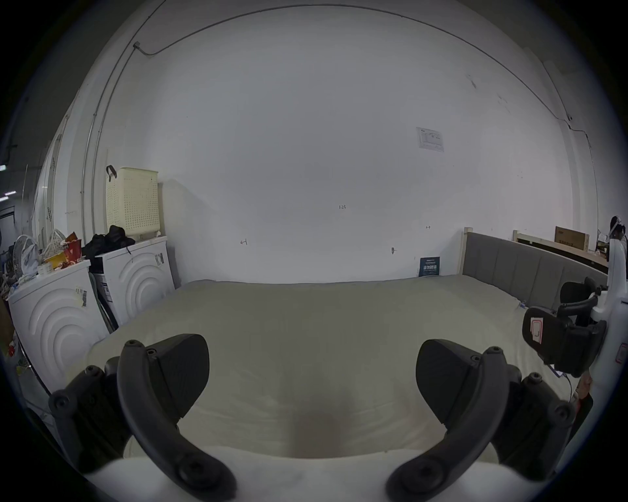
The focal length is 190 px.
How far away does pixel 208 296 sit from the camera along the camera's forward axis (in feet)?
3.044

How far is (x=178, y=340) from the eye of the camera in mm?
65

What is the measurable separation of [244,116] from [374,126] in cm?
86.2

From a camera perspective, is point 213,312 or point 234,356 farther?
point 213,312

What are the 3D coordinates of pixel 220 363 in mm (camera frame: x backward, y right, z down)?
(-459, -290, 345)

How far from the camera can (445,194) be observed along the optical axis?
1.067 m

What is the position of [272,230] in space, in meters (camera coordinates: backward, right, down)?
(-1.140, -0.263, -0.134)

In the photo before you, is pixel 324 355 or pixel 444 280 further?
pixel 444 280

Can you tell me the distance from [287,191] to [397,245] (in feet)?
2.563

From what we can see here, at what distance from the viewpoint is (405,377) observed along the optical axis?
1.288ft

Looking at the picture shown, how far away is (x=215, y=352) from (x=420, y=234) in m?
1.308

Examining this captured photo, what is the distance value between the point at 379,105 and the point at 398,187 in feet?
1.943

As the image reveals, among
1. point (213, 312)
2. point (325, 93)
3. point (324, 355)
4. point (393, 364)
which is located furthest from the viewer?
point (325, 93)

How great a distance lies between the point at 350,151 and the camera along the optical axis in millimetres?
1029

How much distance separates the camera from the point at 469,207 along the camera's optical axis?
42.34 inches

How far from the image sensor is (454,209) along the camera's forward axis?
108.6 centimetres

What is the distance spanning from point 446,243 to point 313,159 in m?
1.103

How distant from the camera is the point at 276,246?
1.160 m

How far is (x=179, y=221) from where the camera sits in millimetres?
1138

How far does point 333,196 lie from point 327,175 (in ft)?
0.437

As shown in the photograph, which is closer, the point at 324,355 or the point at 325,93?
the point at 324,355

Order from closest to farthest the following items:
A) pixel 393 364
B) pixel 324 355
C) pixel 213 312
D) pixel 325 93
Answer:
1. pixel 393 364
2. pixel 324 355
3. pixel 213 312
4. pixel 325 93

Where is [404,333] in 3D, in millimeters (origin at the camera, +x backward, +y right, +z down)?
(-585, 326, 296)
